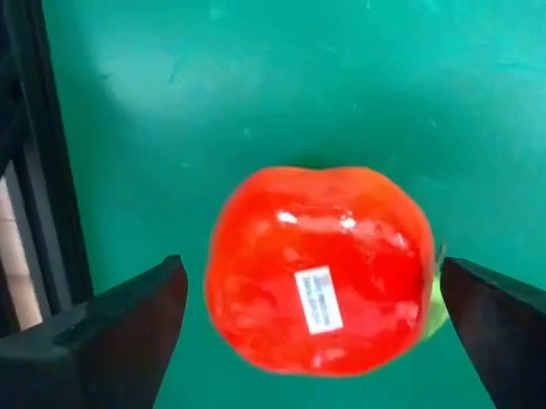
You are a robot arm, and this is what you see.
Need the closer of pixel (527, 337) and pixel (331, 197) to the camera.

Pixel (527, 337).

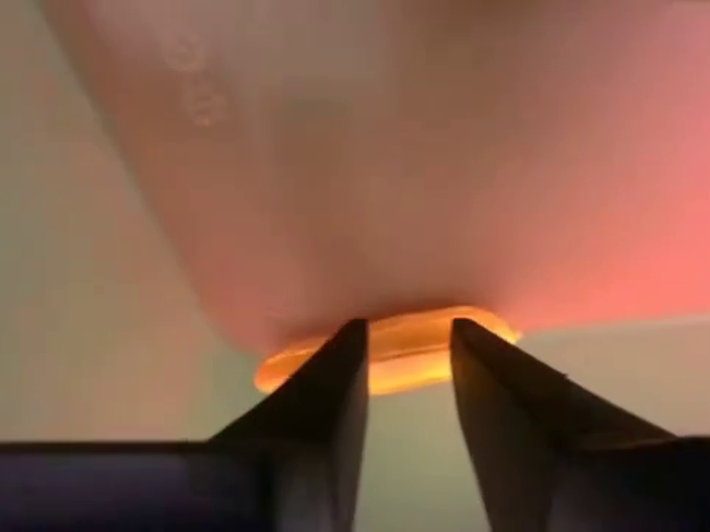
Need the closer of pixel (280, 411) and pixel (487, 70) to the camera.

Pixel (280, 411).

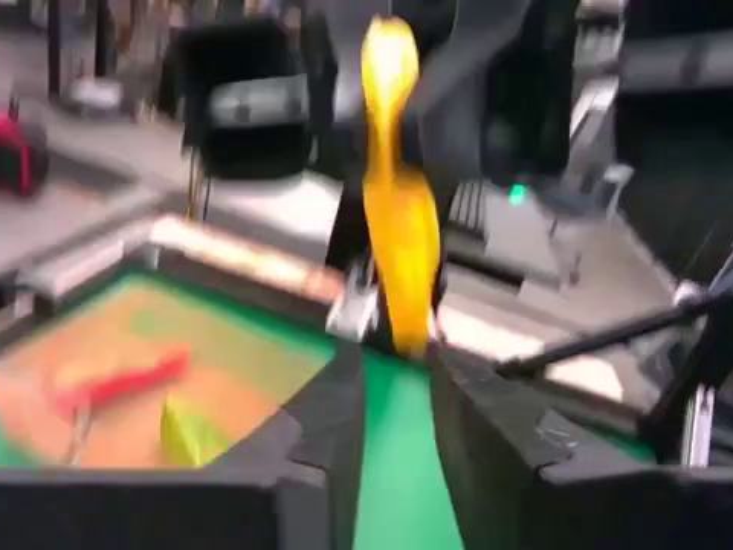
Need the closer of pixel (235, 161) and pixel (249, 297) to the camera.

Pixel (235, 161).

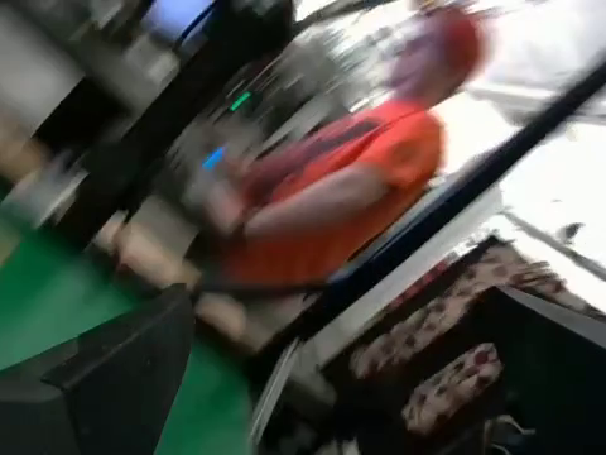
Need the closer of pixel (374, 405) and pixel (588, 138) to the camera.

Pixel (374, 405).

